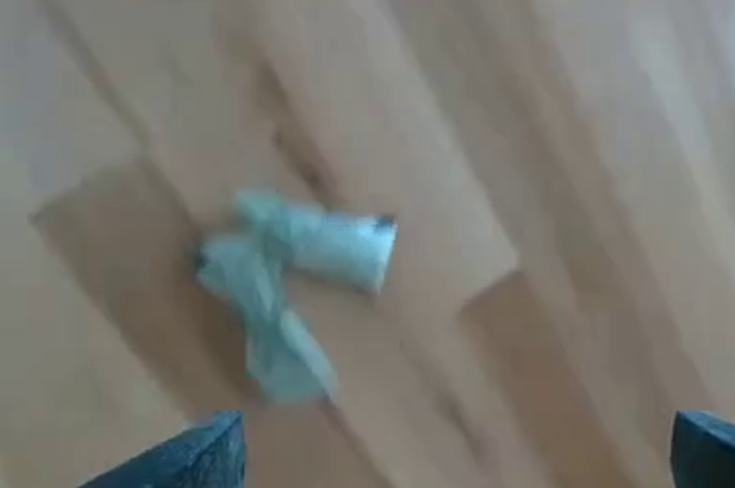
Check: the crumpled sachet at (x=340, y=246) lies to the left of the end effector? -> Yes
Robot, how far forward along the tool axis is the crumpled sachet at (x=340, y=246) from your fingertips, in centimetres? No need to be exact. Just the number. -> 11
